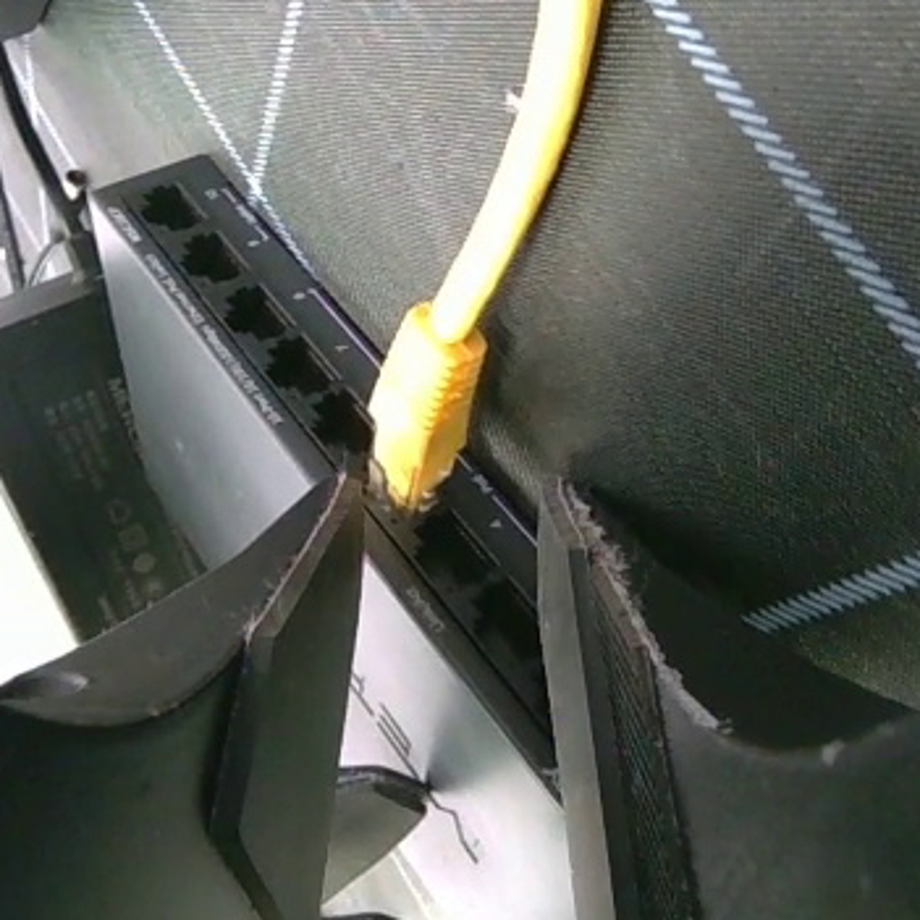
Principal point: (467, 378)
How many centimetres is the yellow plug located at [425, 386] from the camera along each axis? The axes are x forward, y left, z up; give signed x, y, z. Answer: 14.3, 0.6, -0.1
